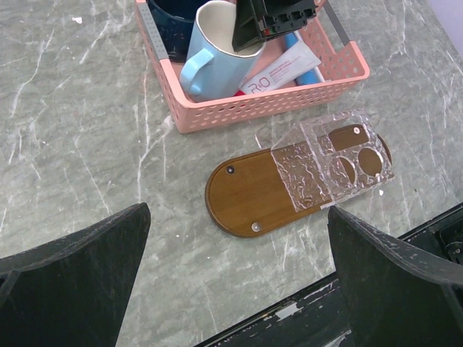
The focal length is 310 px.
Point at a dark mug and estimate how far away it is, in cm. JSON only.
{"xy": [179, 22], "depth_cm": 36.3}
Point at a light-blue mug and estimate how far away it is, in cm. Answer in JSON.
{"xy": [218, 66], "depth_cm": 33.8}
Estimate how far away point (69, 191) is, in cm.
34.0
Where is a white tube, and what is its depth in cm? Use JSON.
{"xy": [296, 61], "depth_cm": 46.7}
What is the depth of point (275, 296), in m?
0.382
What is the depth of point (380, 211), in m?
0.485
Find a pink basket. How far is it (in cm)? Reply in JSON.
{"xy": [343, 68], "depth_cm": 48.7}
